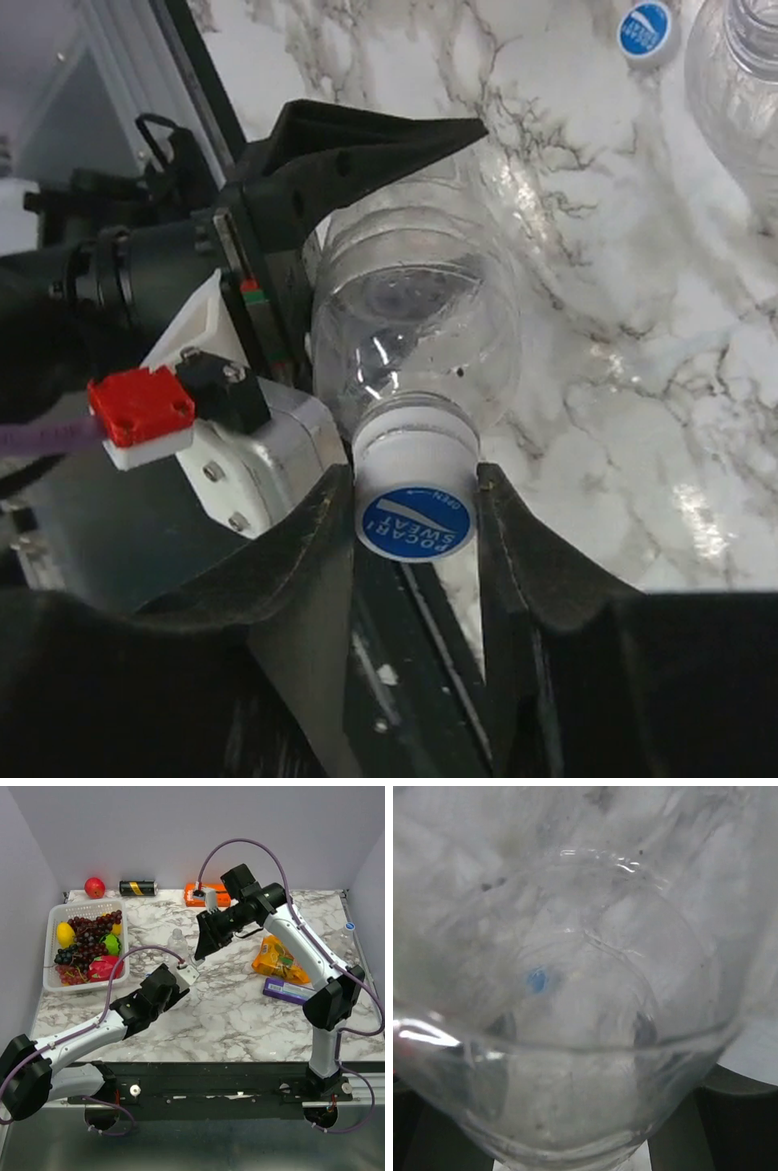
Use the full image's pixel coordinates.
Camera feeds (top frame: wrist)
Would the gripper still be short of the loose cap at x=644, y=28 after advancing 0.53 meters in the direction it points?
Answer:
nope
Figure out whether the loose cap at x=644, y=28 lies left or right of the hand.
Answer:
right
